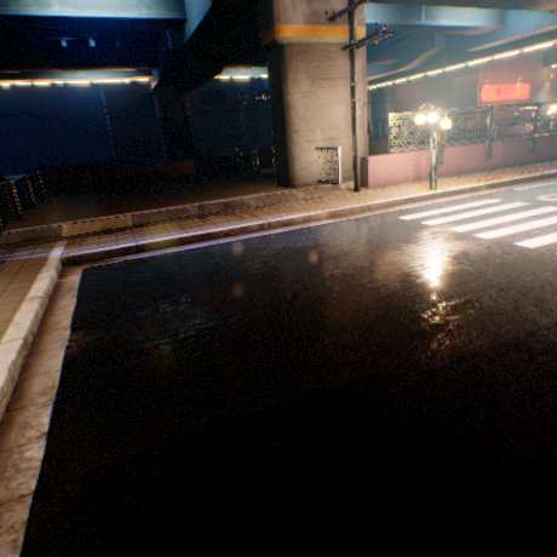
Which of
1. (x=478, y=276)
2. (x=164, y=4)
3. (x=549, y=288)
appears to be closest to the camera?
(x=549, y=288)

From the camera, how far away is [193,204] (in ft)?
38.2

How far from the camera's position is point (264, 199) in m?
11.4

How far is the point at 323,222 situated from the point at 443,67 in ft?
105

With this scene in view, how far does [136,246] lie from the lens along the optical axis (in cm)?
811

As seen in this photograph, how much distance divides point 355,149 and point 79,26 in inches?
626

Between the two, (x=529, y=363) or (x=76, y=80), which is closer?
(x=529, y=363)

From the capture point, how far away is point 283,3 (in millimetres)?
11085

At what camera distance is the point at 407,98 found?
44.1 meters

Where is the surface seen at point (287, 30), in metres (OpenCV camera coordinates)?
(0.29, -7.60, 11.35)

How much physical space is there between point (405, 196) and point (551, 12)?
23.3 metres

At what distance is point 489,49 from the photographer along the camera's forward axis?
2849 cm

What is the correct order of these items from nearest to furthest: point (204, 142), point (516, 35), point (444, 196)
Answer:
point (444, 196) → point (516, 35) → point (204, 142)

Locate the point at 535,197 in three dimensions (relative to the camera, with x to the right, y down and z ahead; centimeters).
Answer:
(675, -214, 998)

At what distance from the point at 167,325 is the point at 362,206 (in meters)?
6.73

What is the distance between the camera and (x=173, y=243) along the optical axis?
27.5 feet

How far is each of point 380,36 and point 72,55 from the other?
83.1 ft

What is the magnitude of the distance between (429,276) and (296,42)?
31.5 feet

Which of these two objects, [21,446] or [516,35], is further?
[516,35]

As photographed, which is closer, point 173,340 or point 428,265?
point 173,340

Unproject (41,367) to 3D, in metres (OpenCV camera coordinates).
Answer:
(-2.47, 0.91, 4.15)

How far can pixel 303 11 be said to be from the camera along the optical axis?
37.2ft

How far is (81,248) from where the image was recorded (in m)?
8.18
